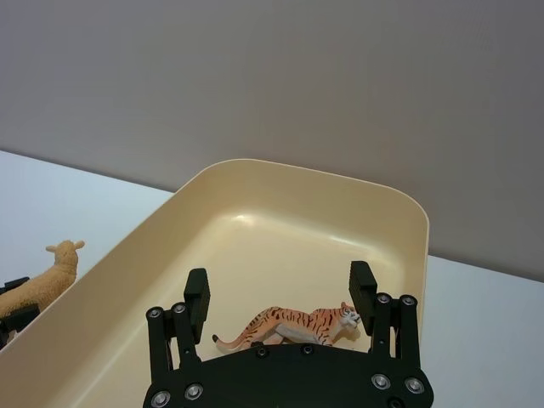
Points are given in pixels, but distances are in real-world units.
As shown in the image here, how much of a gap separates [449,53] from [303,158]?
0.17m

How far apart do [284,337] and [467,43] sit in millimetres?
268

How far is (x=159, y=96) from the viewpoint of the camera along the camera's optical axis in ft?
1.29

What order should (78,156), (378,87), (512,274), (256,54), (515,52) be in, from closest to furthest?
(515,52) < (378,87) < (256,54) < (512,274) < (78,156)

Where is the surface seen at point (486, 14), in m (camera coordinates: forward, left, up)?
(0.224, -0.145, 0.128)

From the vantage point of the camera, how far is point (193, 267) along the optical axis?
1.201 feet

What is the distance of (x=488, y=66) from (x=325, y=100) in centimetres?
12.8

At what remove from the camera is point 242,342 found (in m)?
0.28

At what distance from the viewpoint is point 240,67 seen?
32.7cm

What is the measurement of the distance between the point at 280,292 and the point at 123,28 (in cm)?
32.5

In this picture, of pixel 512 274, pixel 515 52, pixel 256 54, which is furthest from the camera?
pixel 512 274

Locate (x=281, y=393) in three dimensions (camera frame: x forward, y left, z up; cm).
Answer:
(10.4, -0.3, -5.9)

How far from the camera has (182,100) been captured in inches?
15.16

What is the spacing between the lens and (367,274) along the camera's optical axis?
0.17 m

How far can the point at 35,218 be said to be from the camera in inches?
18.42

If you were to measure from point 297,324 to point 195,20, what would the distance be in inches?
11.59

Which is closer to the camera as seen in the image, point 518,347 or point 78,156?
point 518,347

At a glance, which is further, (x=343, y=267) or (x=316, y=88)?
(x=343, y=267)

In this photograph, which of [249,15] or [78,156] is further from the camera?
[78,156]

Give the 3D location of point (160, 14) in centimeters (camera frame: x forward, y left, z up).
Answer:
(32.7, 11.0, 18.7)

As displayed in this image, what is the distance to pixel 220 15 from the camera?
30.2cm

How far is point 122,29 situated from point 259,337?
13.52 inches

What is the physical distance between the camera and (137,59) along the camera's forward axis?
0.37 m
